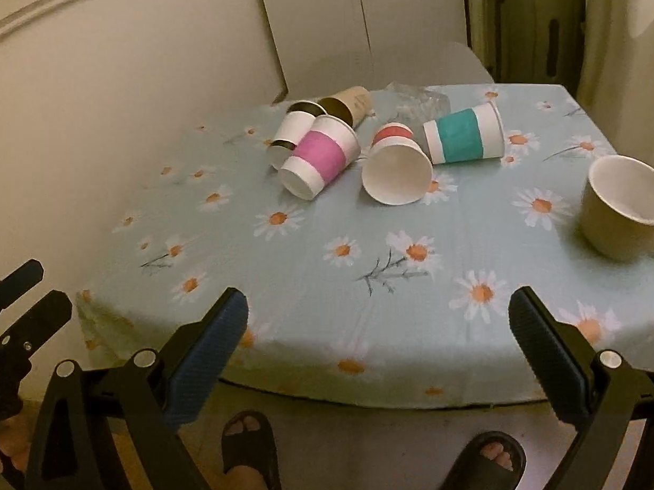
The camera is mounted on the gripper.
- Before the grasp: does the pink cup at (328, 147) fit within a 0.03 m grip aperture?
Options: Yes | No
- No
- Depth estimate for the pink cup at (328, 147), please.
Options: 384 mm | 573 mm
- 384 mm
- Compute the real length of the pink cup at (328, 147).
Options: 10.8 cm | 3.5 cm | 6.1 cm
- 10.8 cm
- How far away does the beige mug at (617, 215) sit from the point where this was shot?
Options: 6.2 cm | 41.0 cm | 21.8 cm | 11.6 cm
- 21.8 cm
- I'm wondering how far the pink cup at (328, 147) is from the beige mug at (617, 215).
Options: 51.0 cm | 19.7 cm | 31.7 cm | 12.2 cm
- 31.7 cm
